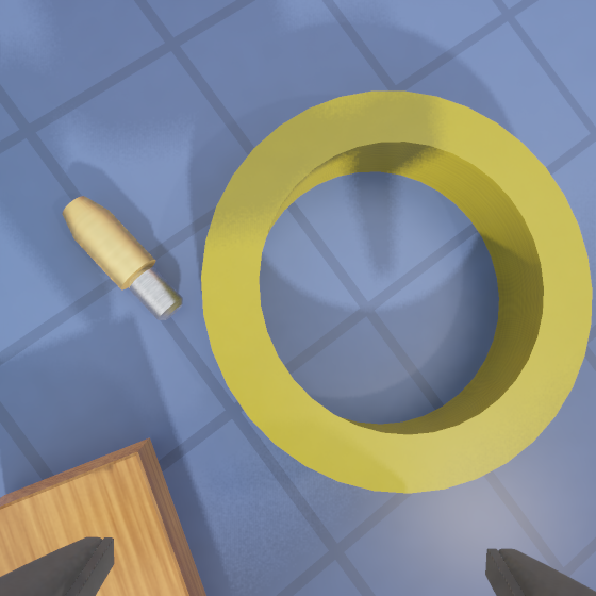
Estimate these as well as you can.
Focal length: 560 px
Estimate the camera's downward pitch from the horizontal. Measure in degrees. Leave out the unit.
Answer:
80
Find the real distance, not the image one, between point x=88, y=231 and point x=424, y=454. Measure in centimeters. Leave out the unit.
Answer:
10
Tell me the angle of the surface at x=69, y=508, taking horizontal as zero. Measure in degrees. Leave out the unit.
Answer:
0
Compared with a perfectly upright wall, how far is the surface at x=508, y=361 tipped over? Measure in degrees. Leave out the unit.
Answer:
0
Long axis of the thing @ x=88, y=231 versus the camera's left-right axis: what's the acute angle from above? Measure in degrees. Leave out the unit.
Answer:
47
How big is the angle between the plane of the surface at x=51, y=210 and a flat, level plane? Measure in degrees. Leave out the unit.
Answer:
0
